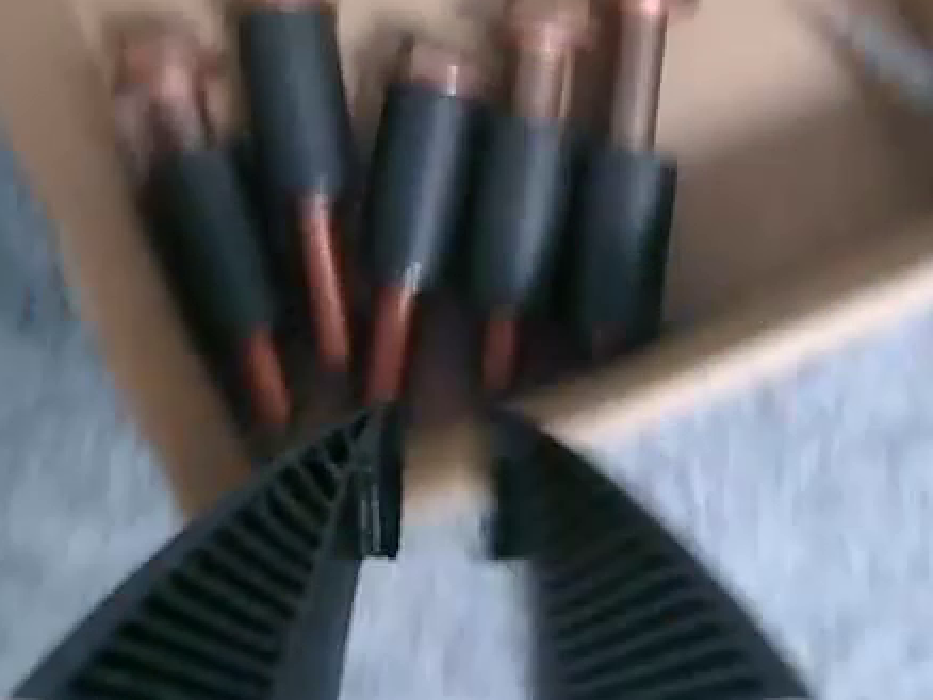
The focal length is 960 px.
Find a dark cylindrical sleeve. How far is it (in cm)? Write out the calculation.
Pixel: (288, 45)
Opposite edges: (283, 10), (310, 191)
Apparent size = √((310 - 283)² + (191 - 10)²) = 183 px
Physical size ≈ 3.3 cm
Depth = focal length × physical size / apparent size = 960 × 3.3 / 183 = 17.3 cm
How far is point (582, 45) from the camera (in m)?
0.182
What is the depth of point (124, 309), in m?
0.154
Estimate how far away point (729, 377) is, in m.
0.134
